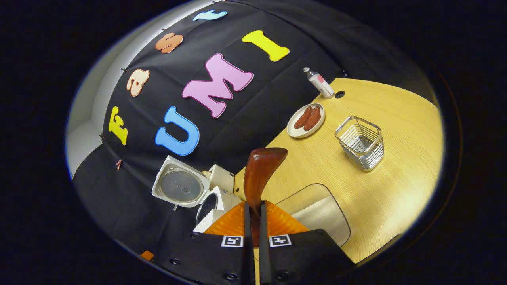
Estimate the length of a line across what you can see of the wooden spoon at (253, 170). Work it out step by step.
True size ~ 2.3 cm
Edges: (245, 166), (269, 179)
Size in the image = sqrt((269 - 245)**2 + (179 - 166)**2) = 27 px
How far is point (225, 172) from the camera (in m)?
0.737
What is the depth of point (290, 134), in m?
0.546
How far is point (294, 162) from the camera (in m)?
0.440
